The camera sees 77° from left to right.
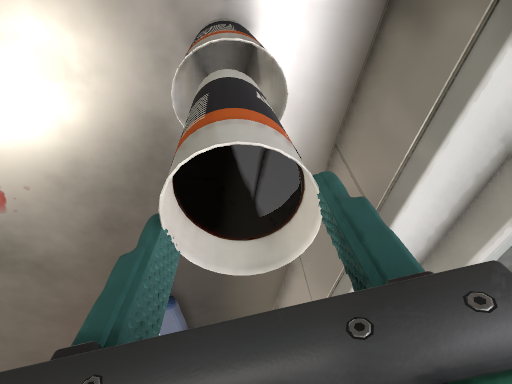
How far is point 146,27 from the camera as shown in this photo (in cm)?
28.7

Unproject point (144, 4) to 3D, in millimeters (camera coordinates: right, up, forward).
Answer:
(-96, 161, 275)

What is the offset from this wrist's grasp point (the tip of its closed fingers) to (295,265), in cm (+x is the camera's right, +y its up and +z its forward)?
(7.2, -11.4, 38.3)

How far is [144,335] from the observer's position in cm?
10.0

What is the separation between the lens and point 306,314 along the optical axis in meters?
0.061

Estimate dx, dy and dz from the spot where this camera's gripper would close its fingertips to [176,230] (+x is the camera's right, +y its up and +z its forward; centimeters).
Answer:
(-3.2, -0.9, -0.3)

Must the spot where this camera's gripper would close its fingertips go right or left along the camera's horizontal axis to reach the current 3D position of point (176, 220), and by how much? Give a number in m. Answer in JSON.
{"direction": "left", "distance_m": 0.032}

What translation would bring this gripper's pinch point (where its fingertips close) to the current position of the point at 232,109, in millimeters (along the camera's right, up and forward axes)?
(-5, 45, -11)

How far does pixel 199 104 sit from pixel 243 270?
0.089 m

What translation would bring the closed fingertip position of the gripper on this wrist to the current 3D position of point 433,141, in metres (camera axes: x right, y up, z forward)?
(0.137, 0.047, 0.085)

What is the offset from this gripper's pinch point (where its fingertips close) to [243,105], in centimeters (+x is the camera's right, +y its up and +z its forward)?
(0.0, 4.9, -0.5)

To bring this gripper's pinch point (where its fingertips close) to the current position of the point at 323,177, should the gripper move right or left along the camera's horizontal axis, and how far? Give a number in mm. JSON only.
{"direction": "right", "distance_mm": 35}

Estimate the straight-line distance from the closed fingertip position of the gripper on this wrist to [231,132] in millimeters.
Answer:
44

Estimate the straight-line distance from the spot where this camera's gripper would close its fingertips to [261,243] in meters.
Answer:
0.033

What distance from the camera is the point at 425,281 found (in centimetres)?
6.1

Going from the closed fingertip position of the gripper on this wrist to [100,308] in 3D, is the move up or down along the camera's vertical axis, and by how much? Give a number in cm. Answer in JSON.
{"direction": "down", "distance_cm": 2.7}

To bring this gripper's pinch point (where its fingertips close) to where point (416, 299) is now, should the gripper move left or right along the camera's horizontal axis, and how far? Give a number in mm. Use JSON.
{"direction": "right", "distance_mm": 35}

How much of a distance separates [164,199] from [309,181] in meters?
0.063

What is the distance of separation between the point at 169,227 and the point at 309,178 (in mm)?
65

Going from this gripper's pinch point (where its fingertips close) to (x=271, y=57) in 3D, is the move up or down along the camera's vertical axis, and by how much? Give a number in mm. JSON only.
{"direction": "up", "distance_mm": 98}
